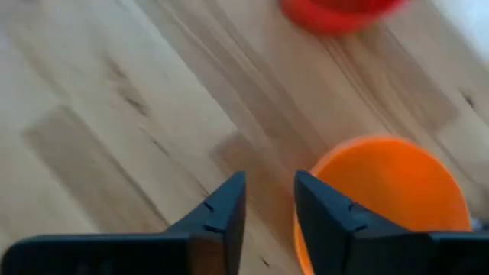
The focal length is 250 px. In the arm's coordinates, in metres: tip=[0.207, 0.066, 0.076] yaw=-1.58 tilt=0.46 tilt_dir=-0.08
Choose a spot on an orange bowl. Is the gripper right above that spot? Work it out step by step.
Orange bowl: pixel (390, 194)
Spot straight below the gripper: (258, 172)
Gap right in the image ~ 0.104 m
Gap up in the image ~ -0.017 m
Image right, in the arm's axes = (cos(yaw), sin(yaw)) = (cos(-1.58), sin(-1.58)) = (-0.009, -1.000)
Image up, in the arm's axes = (-sin(yaw), cos(yaw)) = (1.000, -0.009)
Move = gap right * image right + gap up * image up = 0.104 * (-0.009, -1.000) + (-0.017) * (1.000, -0.009) = (-0.018, -0.104) m
Goal = tip + move = (0.207, 0.066) + (-0.018, -0.104) = (0.189, -0.038) m
Length of the move = sqrt((-0.018)**2 + (-0.104)**2) = 0.106 m
Lined up (within 0.02 m)? 0.106 >= 0.02, so no
